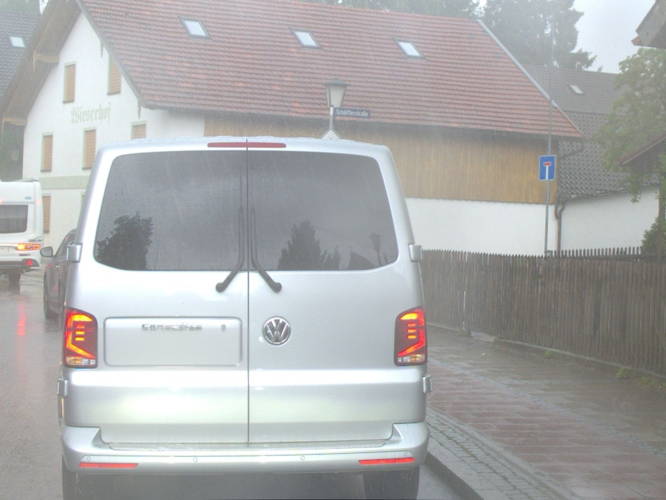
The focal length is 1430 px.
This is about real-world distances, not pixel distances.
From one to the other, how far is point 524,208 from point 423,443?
39.8 metres

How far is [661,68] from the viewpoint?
37328mm

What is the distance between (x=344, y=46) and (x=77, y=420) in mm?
41257

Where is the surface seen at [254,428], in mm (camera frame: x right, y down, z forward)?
(-363, 821, 6631)

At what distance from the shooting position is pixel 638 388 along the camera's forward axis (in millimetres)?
13243

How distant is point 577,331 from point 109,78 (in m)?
33.0

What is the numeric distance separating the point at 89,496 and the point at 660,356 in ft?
25.3

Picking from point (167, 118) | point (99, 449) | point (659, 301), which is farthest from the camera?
point (167, 118)

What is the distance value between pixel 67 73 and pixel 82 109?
2121 millimetres

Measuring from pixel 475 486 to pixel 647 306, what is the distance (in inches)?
281

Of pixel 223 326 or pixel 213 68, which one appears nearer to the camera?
pixel 223 326

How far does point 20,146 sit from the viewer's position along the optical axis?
54844mm

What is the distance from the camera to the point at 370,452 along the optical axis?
6670mm

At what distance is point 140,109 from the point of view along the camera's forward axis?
43.6 metres

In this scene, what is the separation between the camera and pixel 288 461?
21.7 feet

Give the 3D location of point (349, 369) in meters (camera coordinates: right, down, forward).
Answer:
(0.08, 0.56, 6.67)

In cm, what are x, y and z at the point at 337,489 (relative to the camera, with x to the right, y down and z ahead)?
(2, 109, 656)

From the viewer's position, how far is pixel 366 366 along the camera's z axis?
673 centimetres

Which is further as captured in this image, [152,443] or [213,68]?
[213,68]

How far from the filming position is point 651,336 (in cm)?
1325

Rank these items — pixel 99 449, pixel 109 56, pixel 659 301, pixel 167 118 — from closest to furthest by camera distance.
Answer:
pixel 99 449, pixel 659 301, pixel 167 118, pixel 109 56

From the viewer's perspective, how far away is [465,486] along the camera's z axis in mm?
6622

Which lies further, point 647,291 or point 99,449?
point 647,291
